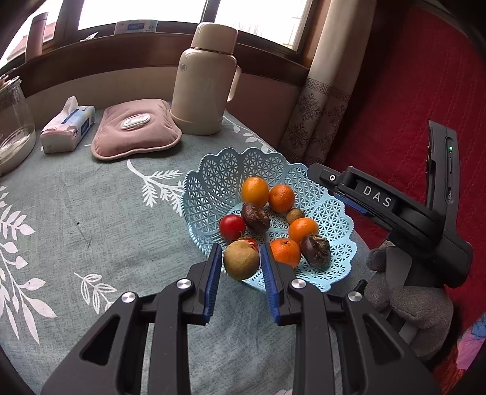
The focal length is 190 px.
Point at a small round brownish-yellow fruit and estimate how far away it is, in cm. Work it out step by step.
Pixel: (241, 263)
Opposite edges: (223, 262), (259, 256)
Apparent span = sqrt((259 - 223)**2 + (262 - 256)**2) = 36 px
Real span ~ 2.2 cm
Distance from the camera = focal length * real span / apparent span = 190 * 2.2 / 36 = 11.6 cm
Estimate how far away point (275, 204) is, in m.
0.254
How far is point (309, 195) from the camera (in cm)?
27.8
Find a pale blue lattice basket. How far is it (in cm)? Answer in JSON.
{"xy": [213, 179], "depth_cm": 24.1}
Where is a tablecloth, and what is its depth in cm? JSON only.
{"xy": [91, 213], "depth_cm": 18.3}
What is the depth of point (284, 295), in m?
0.073
